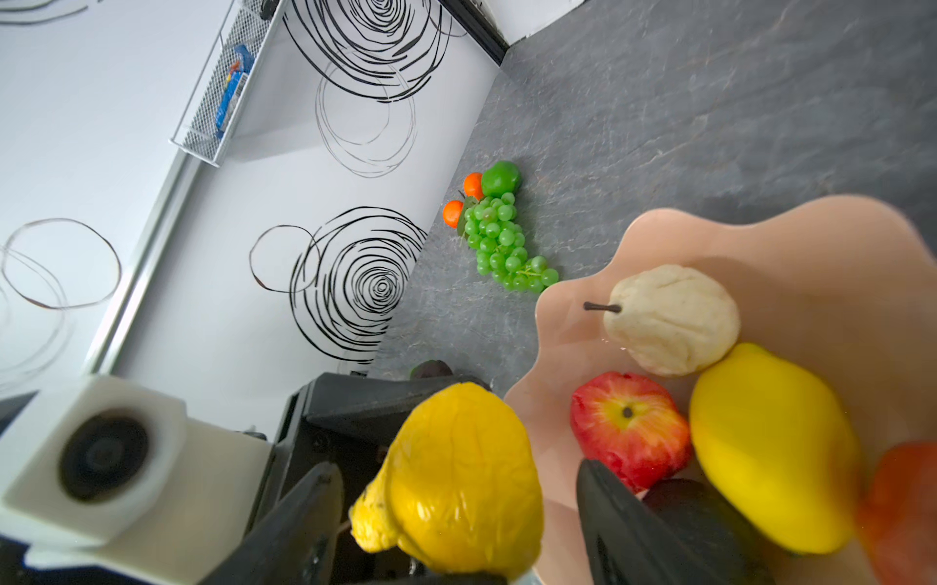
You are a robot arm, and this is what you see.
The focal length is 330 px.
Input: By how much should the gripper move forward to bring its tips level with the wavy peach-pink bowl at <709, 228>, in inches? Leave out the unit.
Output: 5.5
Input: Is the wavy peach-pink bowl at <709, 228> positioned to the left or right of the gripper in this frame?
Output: right
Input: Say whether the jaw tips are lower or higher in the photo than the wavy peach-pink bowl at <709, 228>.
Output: lower
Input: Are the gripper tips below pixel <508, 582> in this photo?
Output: no
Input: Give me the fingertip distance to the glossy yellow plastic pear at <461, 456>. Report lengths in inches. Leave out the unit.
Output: 0.4
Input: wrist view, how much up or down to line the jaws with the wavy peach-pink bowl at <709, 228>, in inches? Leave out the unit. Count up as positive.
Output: 1.0
